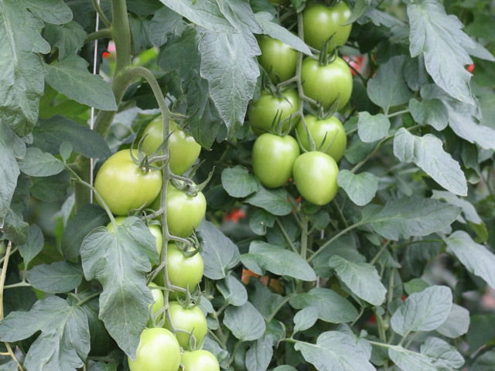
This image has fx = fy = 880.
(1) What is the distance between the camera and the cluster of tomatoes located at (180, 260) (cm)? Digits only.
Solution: 87.1
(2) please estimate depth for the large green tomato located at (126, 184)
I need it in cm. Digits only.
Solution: 85.5
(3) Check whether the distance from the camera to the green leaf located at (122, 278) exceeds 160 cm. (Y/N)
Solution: N
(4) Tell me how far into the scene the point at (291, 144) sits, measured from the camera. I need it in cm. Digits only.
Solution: 102.3
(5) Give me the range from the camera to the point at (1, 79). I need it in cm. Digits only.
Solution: 76.5
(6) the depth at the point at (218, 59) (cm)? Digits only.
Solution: 81.3
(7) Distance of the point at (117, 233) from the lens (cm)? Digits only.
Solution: 82.0
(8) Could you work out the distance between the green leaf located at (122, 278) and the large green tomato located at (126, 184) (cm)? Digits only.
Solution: 10.7
